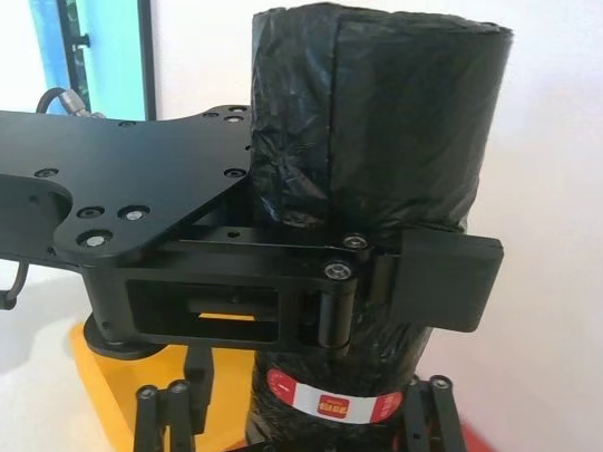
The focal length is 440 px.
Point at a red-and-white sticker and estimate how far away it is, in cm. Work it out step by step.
Location: (341, 407)
Edge pixels: (270, 388), (393, 412)
Span in pixels = sqrt((393 - 270)^2 + (412 - 388)^2) = 125 px
True span ≈ 3.6 cm
Depth = focal length * true span / span in pixels = 440 * 3.6 / 125 = 12.7 cm
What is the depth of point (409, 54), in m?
0.073
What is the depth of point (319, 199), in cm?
9.1
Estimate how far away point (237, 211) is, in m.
0.095
